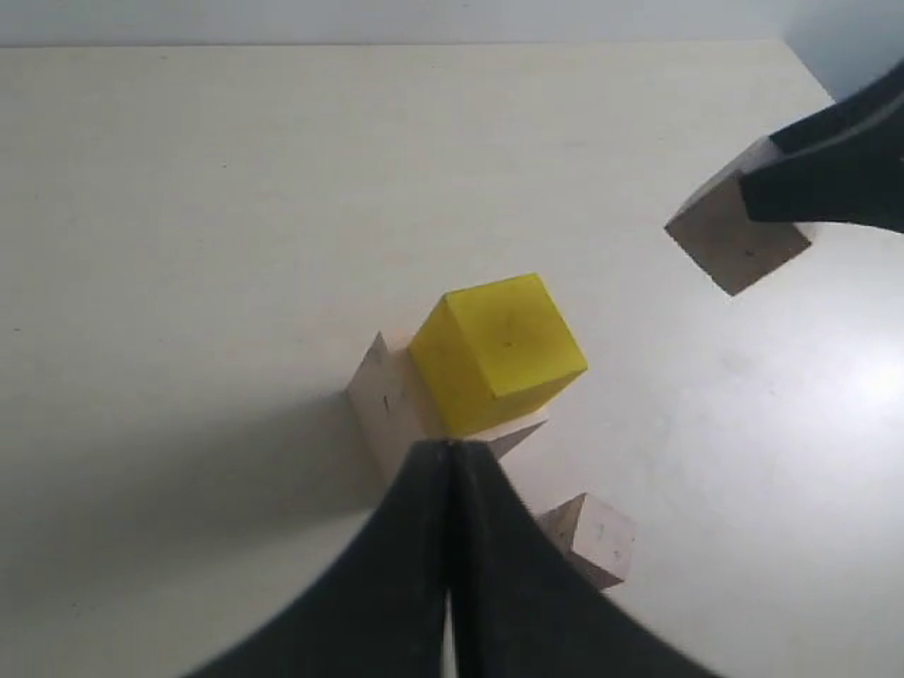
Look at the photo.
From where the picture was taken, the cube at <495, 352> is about 13.4 in away.
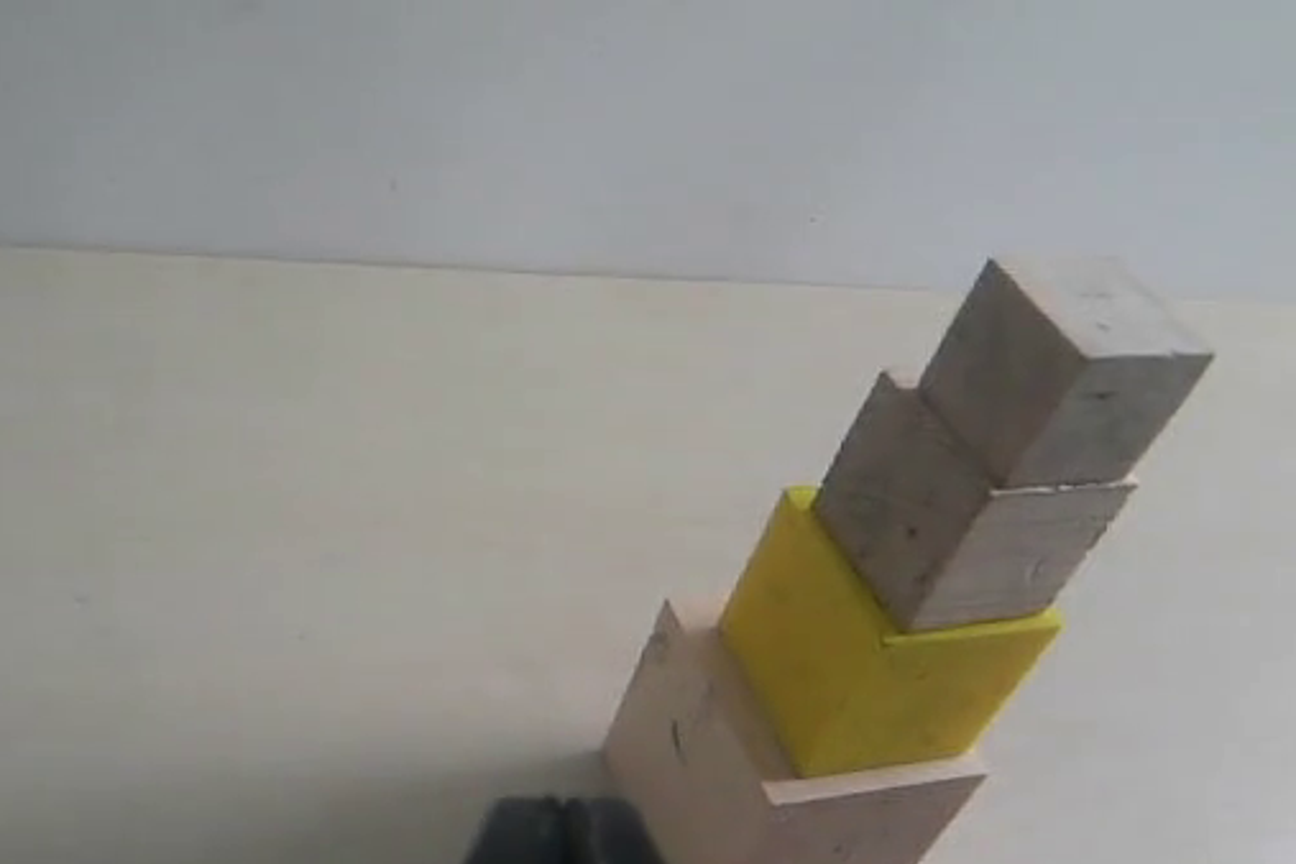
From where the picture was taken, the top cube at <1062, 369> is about 11.0 in away.
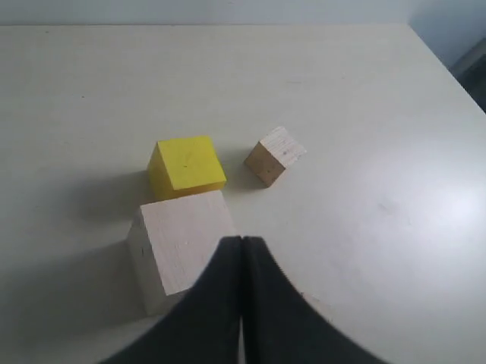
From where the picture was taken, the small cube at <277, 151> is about 18.1 in away.
